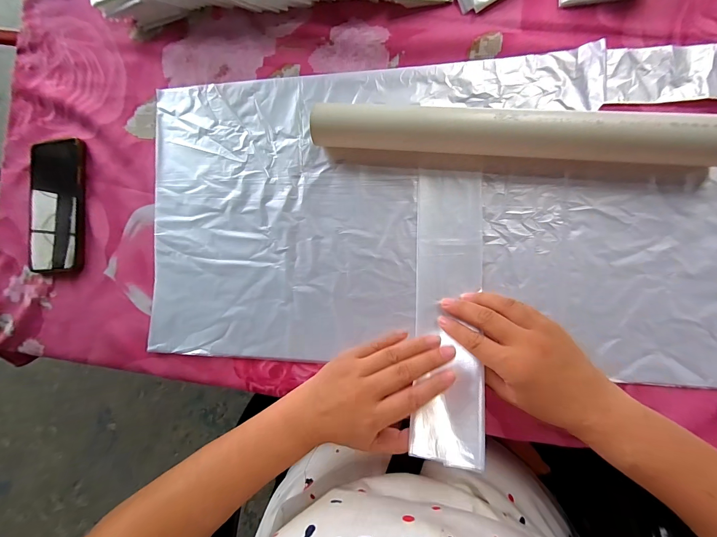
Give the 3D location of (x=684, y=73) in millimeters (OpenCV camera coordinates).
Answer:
(286, -171, 265)

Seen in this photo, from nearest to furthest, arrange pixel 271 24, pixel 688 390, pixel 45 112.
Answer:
pixel 688 390
pixel 271 24
pixel 45 112

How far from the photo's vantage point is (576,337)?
0.897 ft

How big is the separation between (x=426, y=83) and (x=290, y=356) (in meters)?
0.31

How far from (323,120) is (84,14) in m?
0.36

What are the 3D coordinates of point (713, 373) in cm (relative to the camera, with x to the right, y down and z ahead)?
(30.0, 8.9, 25.6)

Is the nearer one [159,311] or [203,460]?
[203,460]

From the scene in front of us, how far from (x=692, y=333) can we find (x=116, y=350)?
1.912 ft

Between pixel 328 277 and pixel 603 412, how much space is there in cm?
24.9

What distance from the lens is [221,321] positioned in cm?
33.5

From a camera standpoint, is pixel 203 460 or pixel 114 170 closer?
pixel 203 460

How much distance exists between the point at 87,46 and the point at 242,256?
1.082ft

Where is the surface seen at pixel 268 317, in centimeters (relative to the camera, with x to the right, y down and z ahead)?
(-9.6, 5.3, 32.5)

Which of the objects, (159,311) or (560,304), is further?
(159,311)

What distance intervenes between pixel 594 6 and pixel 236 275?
17.32 inches

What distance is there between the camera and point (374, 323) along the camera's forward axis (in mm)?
299

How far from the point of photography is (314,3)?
1.069 ft

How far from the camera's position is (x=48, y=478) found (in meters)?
0.91

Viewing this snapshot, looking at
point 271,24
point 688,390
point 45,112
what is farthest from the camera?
point 45,112

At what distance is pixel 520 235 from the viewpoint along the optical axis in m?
0.29

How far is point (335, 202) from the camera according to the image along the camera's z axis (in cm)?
31.8

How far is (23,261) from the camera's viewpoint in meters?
0.37

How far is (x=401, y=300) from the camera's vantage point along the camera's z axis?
11.86 inches
